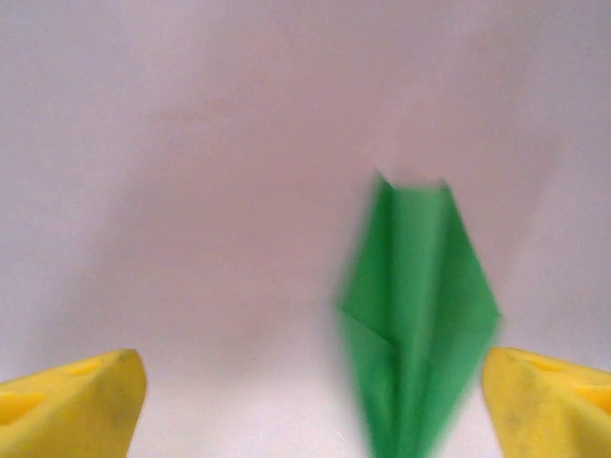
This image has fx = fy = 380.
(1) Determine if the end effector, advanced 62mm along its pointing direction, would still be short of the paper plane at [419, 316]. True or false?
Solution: True
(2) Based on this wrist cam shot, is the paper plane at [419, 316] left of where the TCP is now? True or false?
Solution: False
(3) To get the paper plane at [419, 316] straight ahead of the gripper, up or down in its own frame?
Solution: Down
